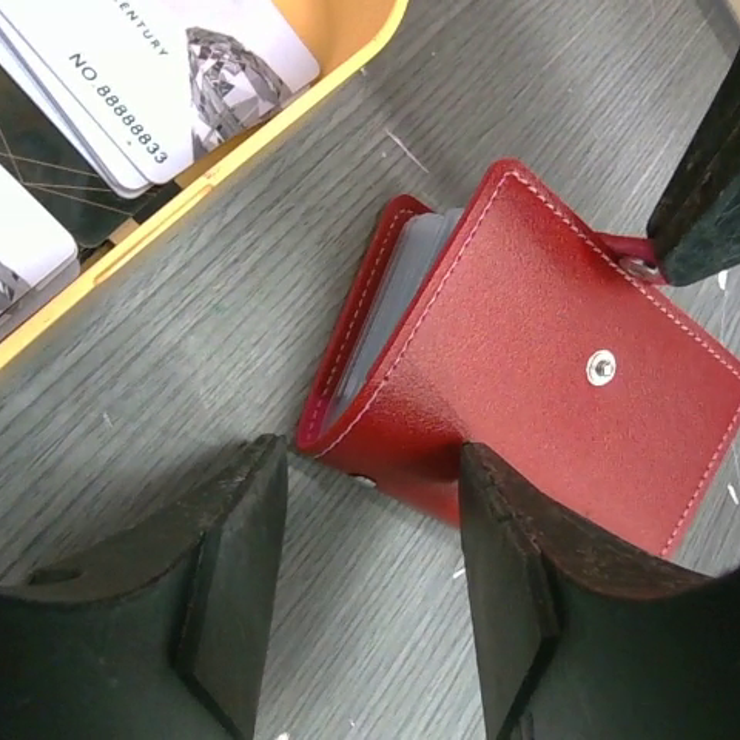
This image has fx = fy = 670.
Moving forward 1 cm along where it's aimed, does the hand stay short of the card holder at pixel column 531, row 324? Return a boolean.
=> True
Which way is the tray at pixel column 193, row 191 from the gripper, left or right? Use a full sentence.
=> With the gripper as reference, the tray at pixel column 193, row 191 sits to the left.
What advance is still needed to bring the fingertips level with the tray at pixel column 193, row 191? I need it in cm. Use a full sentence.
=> For the fingertips to be even with the tray at pixel column 193, row 191, the arm must advance 0.7 cm.
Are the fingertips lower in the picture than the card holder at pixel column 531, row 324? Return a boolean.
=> True.
